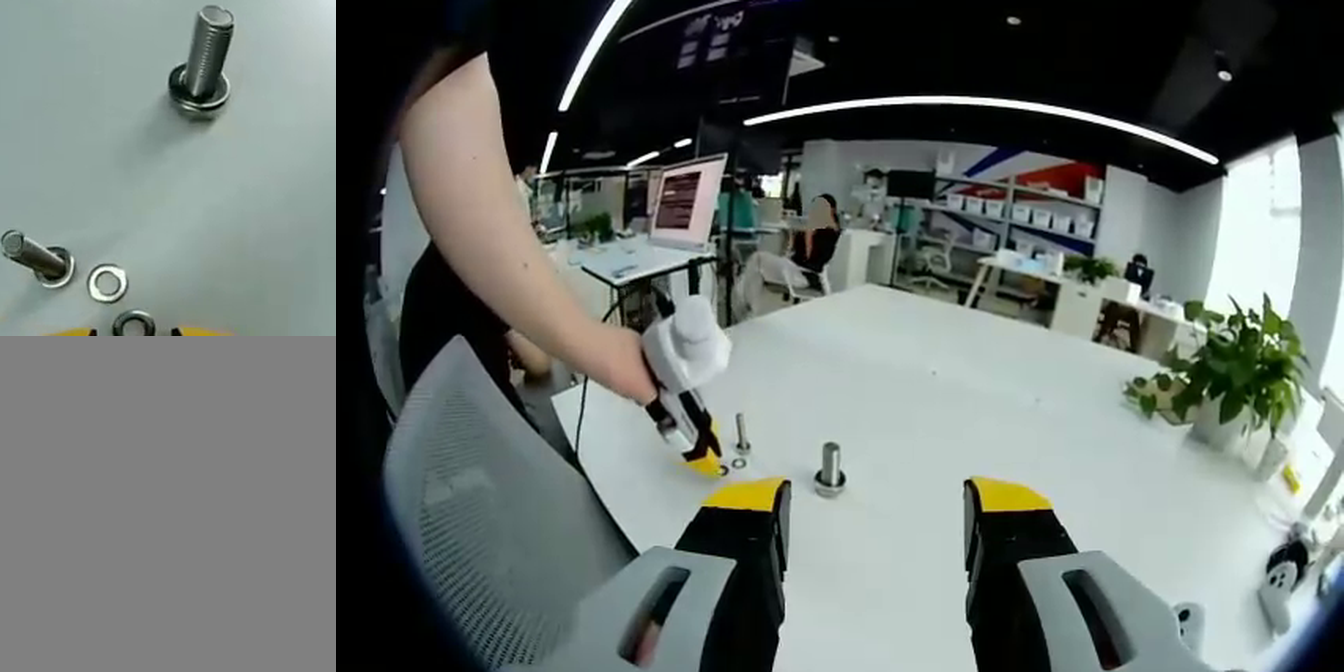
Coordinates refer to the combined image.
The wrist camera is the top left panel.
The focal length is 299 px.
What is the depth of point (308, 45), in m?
0.197
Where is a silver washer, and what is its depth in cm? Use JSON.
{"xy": [107, 282], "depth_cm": 13.7}
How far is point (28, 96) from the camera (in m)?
0.177
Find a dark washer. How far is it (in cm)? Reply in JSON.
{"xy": [134, 329], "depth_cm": 12.9}
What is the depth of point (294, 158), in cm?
15.8
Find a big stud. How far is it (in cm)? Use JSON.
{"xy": [203, 62], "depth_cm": 13.4}
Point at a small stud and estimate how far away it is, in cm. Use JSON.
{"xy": [34, 256], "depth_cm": 9.8}
